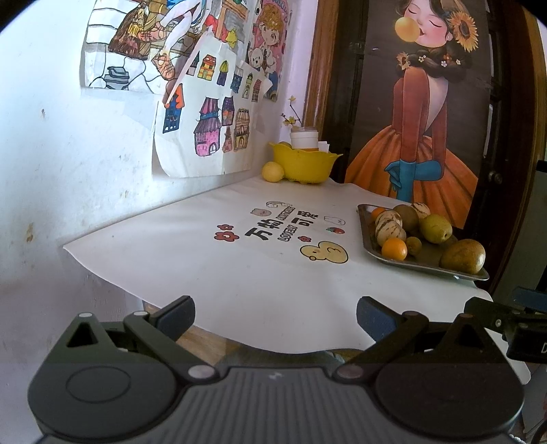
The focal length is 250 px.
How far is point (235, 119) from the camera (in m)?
0.511
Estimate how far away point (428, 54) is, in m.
0.709
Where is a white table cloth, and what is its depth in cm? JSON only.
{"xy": [205, 266], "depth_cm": 24.2}
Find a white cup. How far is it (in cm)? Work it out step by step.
Pixel: (304, 138)
Endpoints: (290, 137), (318, 137)
Span in the image = 318 - 290 = 28 px
Actual span: about 7.8 cm
Distance = focal length * actual span / span in the image = 250 * 7.8 / 28 = 69.6 cm
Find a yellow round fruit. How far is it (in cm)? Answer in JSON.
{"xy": [272, 171], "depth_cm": 65.7}
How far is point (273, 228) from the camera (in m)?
0.365
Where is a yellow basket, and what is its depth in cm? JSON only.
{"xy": [304, 164], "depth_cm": 66.6}
